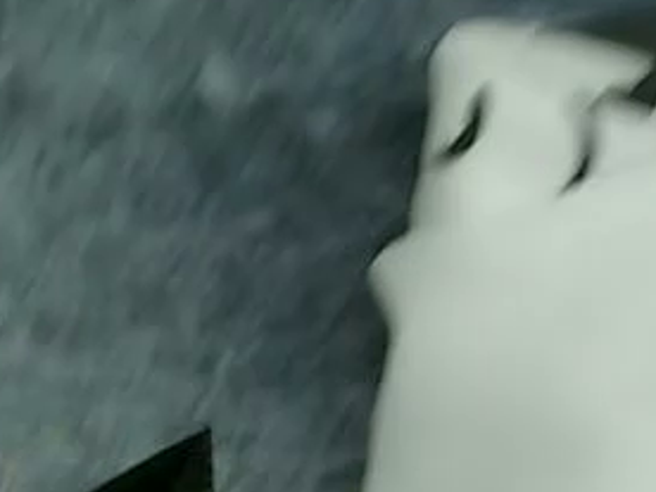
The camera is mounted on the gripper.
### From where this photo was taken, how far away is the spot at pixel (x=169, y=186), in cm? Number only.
17.4

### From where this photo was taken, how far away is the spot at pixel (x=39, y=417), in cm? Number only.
18.9

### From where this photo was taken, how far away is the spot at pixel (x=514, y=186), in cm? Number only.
12.8

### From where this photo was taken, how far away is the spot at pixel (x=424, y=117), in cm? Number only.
17.0

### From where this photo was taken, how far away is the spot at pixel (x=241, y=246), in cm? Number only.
17.9

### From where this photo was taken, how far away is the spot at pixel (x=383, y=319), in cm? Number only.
18.6

